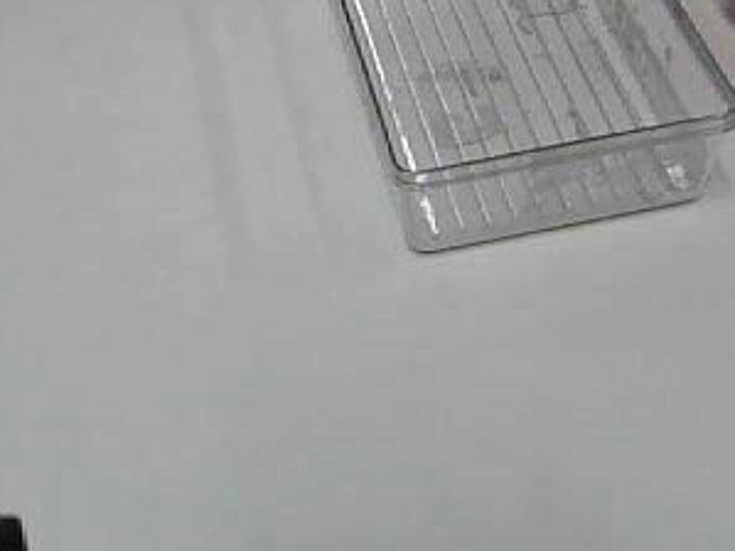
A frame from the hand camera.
> How far is the spot at pixel (581, 412) from the spot at pixel (473, 429) in inches? Number only.
1.5
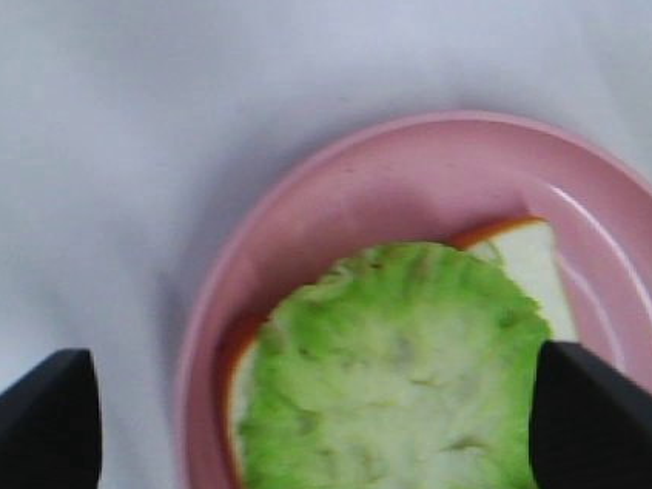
> How far is the spot at pixel (171, 5) from the spot at pixel (350, 10) in inches? Number only.
2.6
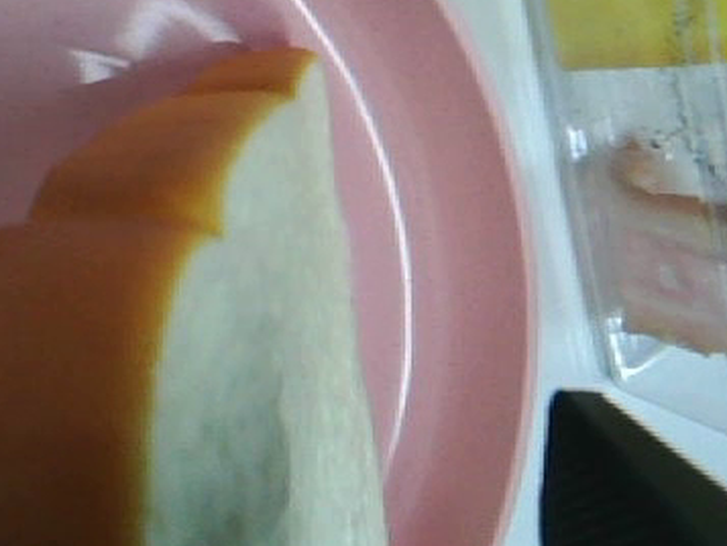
> How far is the spot at pixel (721, 31) from the spot at pixel (306, 21) in inches? Number only.
3.5
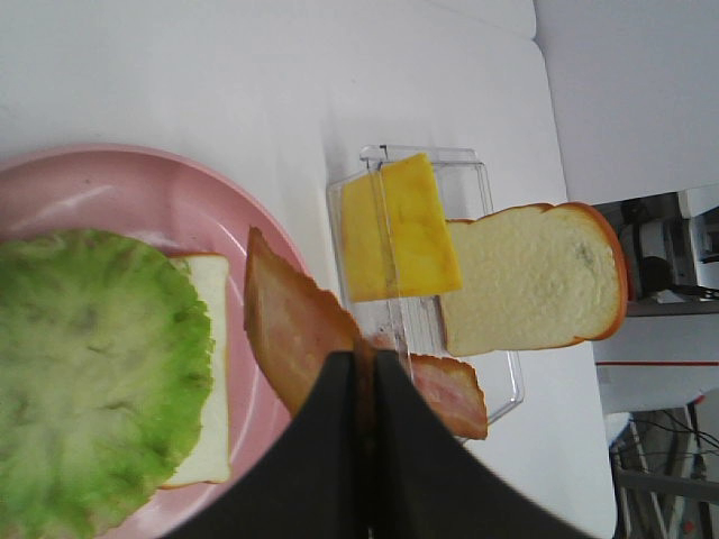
> How far is the spot at pixel (30, 291) from the spot at pixel (403, 186) in inches? Number only.
7.6
